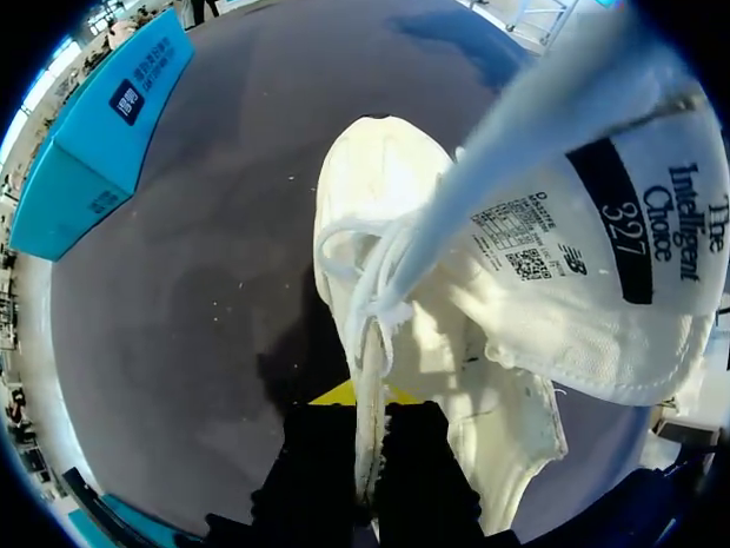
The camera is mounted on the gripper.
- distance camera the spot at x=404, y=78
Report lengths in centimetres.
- 20.6 cm
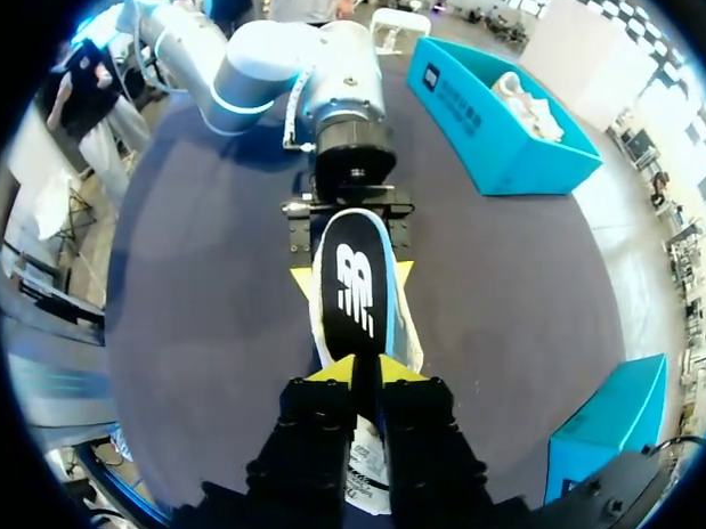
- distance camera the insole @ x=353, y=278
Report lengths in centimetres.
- 15.1 cm
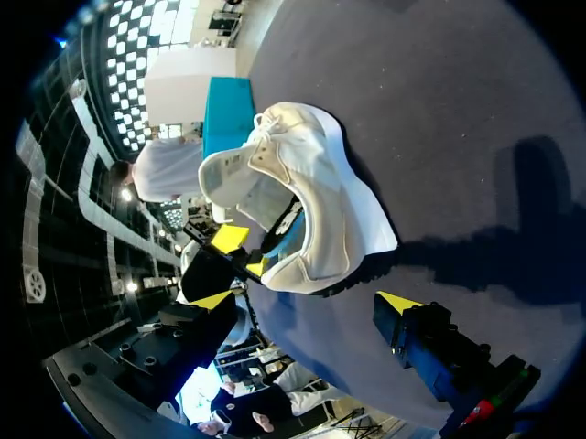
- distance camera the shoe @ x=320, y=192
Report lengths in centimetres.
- 16.0 cm
